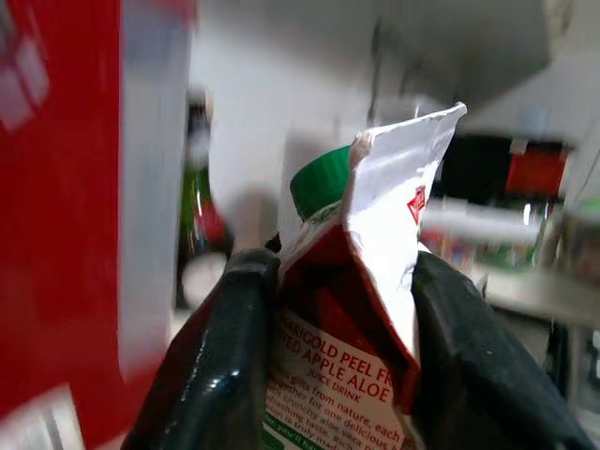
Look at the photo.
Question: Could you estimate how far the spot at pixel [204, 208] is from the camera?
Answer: About 16.1 inches.

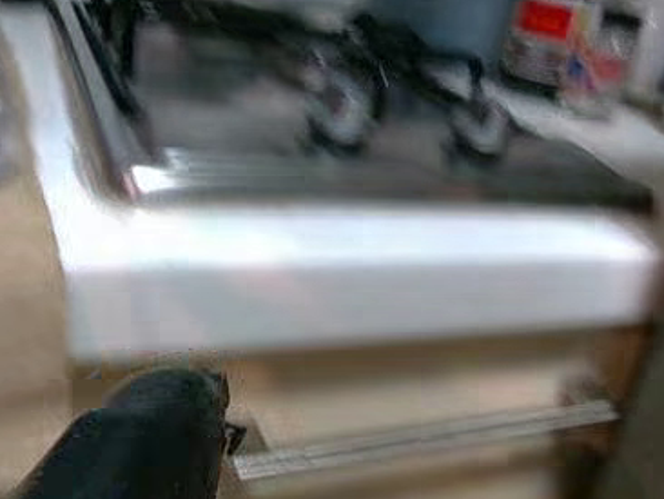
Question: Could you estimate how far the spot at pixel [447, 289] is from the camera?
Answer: About 11.2 inches.

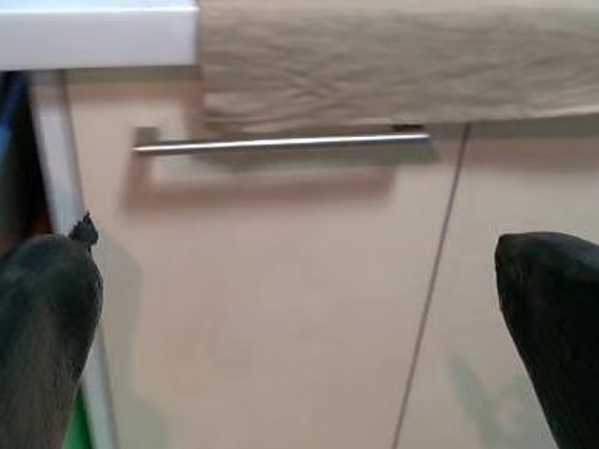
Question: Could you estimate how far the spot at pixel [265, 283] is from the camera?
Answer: About 19.9 inches.

